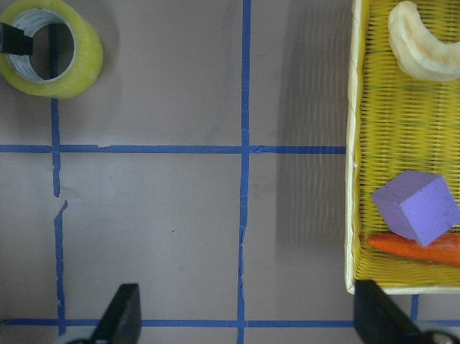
the tape at [33, 12] sideways correction (centimetres; use signs: + is left): +22.3
the tape at [33, 12] approach depth from fingertips (centimetres): 25.6
